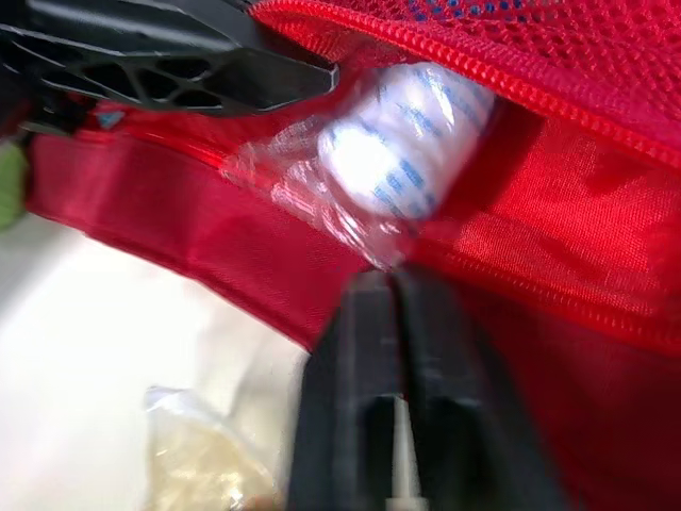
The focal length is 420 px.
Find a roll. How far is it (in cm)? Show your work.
Position in the image: (399, 132)
Edges: (310, 223), (406, 63)
Size in pixels = sqrt((406 - 310)^2 + (223 - 63)^2) = 187 px
Real size: about 4.4 cm
Distance = focal length * real size / size in pixels = 420 * 4.4 / 187 = 9.9 cm
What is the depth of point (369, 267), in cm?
9.8
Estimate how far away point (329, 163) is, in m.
0.099
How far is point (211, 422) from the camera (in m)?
0.114
